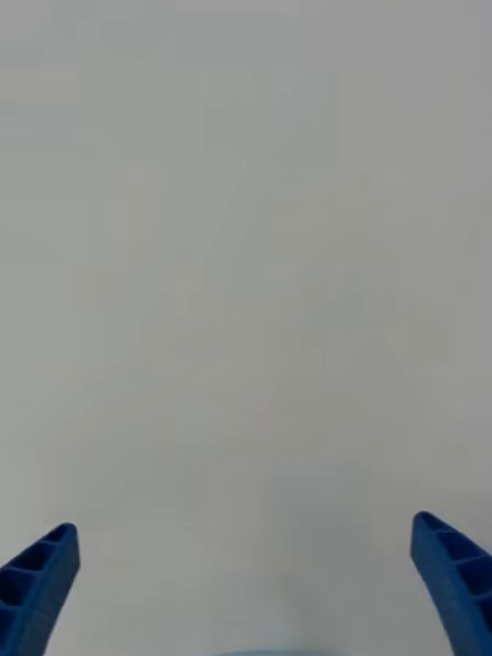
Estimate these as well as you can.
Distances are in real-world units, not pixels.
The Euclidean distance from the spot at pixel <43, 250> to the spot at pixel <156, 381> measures seven centimetres.
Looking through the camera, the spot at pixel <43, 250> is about twenty-four centimetres away.
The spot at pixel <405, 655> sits twenty centimetres from the camera.
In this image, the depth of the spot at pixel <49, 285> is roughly twenty-four centimetres.
